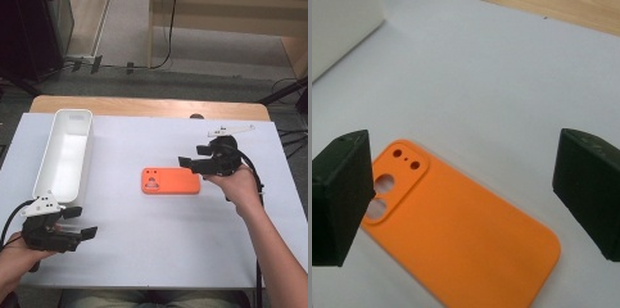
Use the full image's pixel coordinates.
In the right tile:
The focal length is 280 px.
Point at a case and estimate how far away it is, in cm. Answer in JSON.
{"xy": [455, 225], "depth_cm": 18.4}
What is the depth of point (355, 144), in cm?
9.0
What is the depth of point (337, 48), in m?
0.31
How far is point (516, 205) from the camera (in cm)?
19.1
